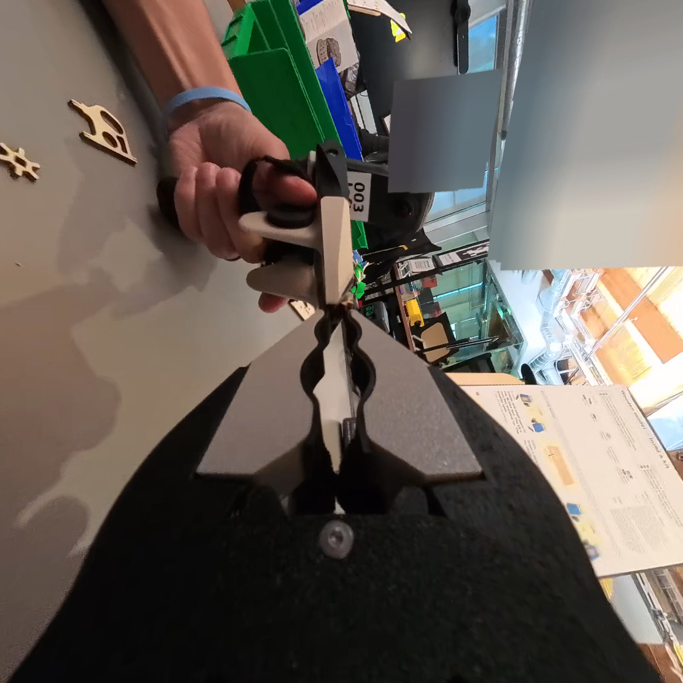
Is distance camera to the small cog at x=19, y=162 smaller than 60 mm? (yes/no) No.
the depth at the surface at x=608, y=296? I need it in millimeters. The camera is 3777 mm from the surface at x=608, y=296.
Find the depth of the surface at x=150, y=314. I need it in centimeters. Roughly 18.2 cm from the viewpoint.
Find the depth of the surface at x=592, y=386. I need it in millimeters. Maybe 573 mm.
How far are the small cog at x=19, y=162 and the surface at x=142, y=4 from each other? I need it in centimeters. Looks like 15.3 cm.
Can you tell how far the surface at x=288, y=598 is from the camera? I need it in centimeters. Maybe 4.3 cm.
